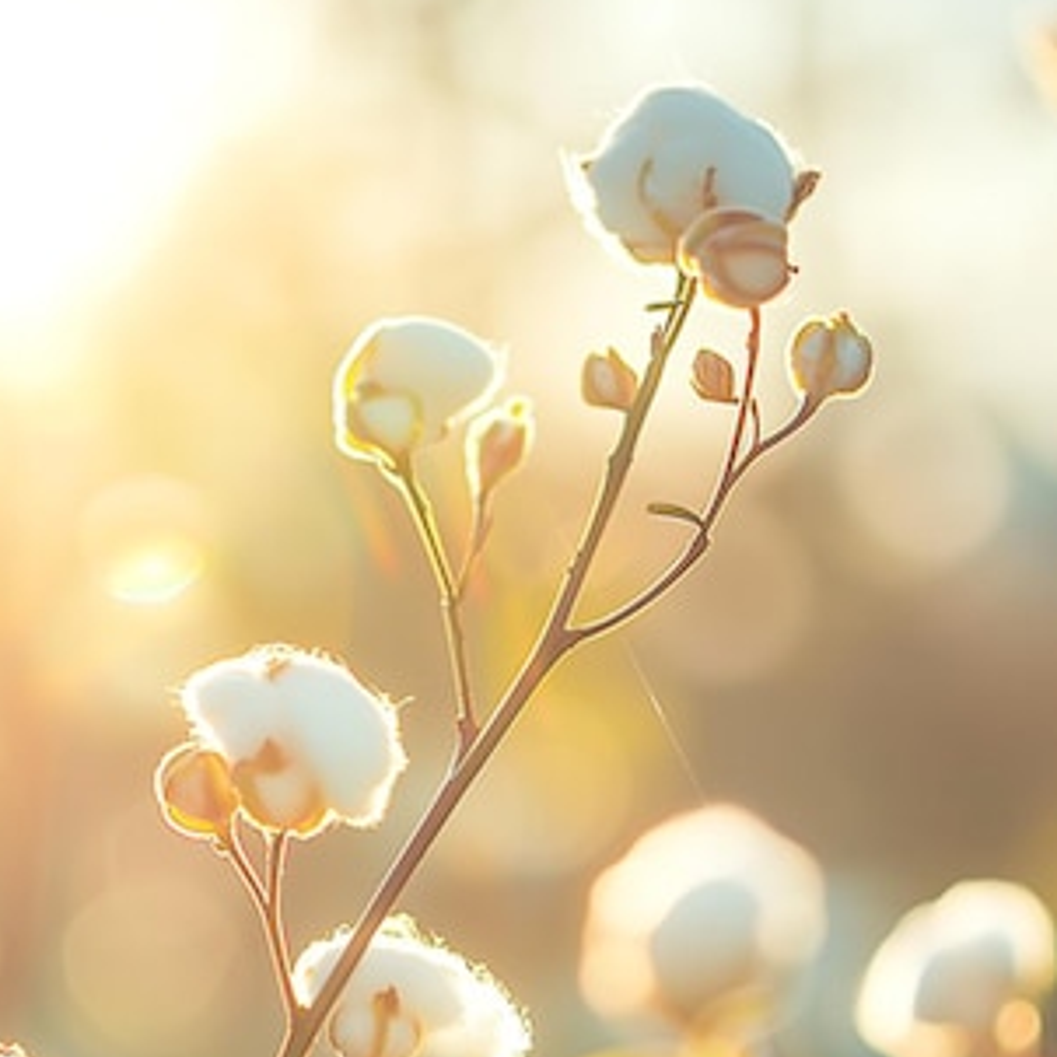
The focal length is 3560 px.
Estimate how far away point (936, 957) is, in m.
0.885
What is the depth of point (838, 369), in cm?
76.9
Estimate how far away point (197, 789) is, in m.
0.760
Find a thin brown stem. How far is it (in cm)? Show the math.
Pixel: (442, 596)
Edge pixels: (411, 463), (467, 747)
Size in pixels = √((467 − 411)² + (747 − 463)²) = 289 px
Actual size ≈ 6.4 cm
Depth = focal length × actual size ÷ size in pixels = 3560 × 6.4 ÷ 289 = 78.8 cm
